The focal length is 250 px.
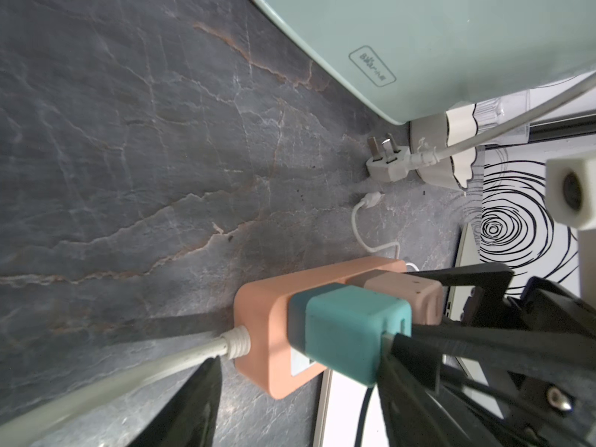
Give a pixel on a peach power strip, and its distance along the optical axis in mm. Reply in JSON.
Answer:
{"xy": [260, 336], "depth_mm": 118}

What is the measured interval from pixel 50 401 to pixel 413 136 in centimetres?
34.0

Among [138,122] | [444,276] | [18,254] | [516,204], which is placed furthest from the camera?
[516,204]

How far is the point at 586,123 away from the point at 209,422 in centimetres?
84.2

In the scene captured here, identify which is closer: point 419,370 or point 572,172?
point 419,370

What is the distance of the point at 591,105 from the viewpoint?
0.520 m

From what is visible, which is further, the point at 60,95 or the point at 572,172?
the point at 572,172

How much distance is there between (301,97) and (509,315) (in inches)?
7.79

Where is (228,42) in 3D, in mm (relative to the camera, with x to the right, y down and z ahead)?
(-37, -89, 132)

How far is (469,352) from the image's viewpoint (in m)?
0.111

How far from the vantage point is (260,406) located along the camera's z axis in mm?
152

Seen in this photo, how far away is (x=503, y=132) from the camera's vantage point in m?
0.166

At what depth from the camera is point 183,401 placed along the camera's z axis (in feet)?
0.227

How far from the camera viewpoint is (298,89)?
168 mm

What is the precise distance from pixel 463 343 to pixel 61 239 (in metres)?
0.166

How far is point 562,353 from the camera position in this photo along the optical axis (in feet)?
0.321

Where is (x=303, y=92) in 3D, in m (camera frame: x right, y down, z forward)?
(0.004, -0.084, 0.172)

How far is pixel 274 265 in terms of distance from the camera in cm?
15.7
